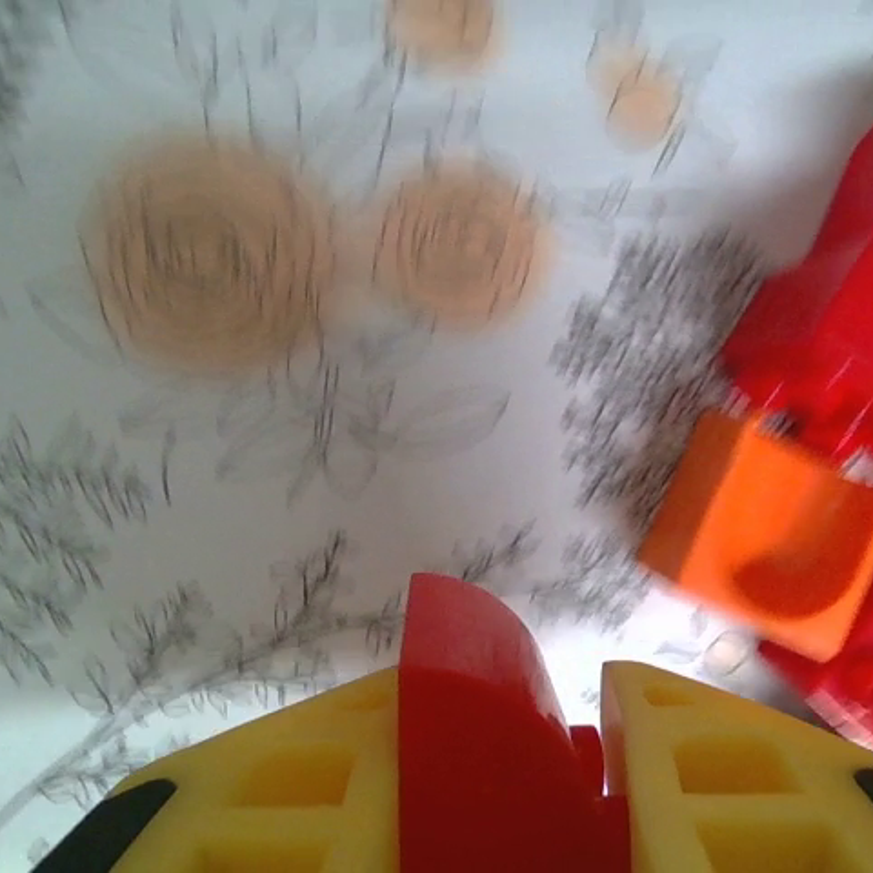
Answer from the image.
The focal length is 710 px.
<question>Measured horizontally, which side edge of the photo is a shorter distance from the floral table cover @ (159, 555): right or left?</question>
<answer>left</answer>
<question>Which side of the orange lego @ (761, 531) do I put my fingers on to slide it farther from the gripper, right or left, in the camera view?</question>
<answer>left</answer>
